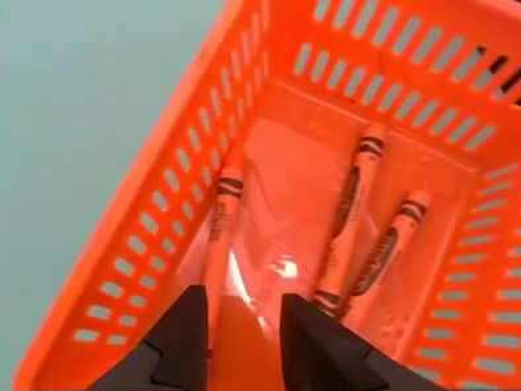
If the gripper moved a little to the left in this view, would it get closer to the orange crayon near [369, 145]?
no
Moving sideways, through which edge could the orange bin near [487, 81] leave the frame after the shorter trip: left or right?
right
On a round trip from its current spot to the orange crayon near [369, 145] and back, does the gripper's return leg head left in the camera view?
yes
